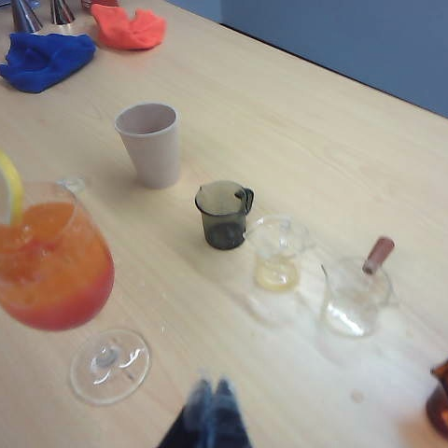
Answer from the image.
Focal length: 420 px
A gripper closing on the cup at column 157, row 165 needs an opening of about 6.4 cm.
